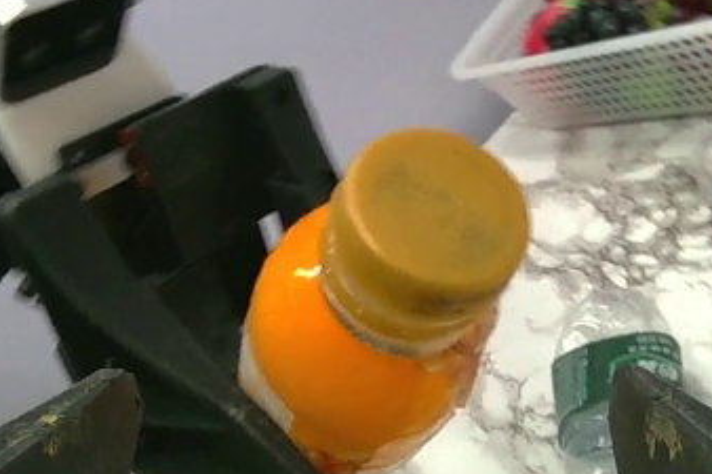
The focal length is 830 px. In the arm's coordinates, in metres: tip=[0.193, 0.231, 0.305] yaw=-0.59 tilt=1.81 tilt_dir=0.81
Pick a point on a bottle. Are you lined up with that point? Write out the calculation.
Bottle: at (371, 308)
Where the gripper would land, going straight down: below the image
Error right in the image ≈ 0.002 m
Error up in the image ≈ 0.022 m
Image right, in the arm's axes = (cos(yaw), sin(yaw)) = (cos(-0.59), sin(-0.59)) = (0.831, -0.556)
Image up, in the arm's axes = (-sin(yaw), cos(yaw)) = (0.556, 0.831)
Move = error right × image right + error up × image up = 0.002 × (0.831, -0.556) + 0.022 × (0.556, 0.831) = (0.014, 0.017) m
New position = tip + move = (0.193, 0.231) + (0.014, 0.017) = (0.207, 0.248) m
Length of the move = √(0.014² + 0.017²) = 0.022 m
Lined up (within 0.02 m)? 0.022 ≥ 0.02, so no
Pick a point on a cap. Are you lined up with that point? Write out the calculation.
Cap: at (428, 218)
Where the gripper would land, going straight down: below the image
Error right in the image ≈ 0.021 m
Error up in the image ≈ 0.028 m
Image right, in the arm's axes = (cos(yaw), sin(yaw)) = (cos(-0.59), sin(-0.59)) = (0.831, -0.556)
Image up, in the arm's axes = (-sin(yaw), cos(yaw)) = (0.556, 0.831)
Move = error right × image right + error up × image up = 0.021 × (0.831, -0.556) + 0.028 × (0.556, 0.831) = (0.033, 0.012) m
New position = tip + move = (0.193, 0.231) + (0.033, 0.012) = (0.226, 0.243) m
Length of the move = √(0.033² + 0.012²) = 0.035 m
Lined up (within 0.02 m)? 0.035 ≥ 0.02, so no
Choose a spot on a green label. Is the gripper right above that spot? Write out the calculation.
Green label: at (582, 371)
Where the gripper would land, going straight down: below the image
Error right in the image ≈ -0.029 m
Error up in the image ≈ 0.252 m
Image right, in the arm's axes = (cos(yaw), sin(yaw)) = (cos(-0.59), sin(-0.59)) = (0.831, -0.556)
Image up, in the arm's axes = (-sin(yaw), cos(yaw)) = (0.556, 0.831)
Move = error right × image right + error up × image up = -0.029 × (0.831, -0.556) + 0.252 × (0.556, 0.831) = (0.116, 0.226) m
New position = tip + move = (0.193, 0.231) + (0.116, 0.226) = (0.309, 0.457) m
Length of the move = √(0.116² + 0.226²) = 0.254 m
Lined up (within 0.02 m)? 0.254 ≥ 0.02, so no
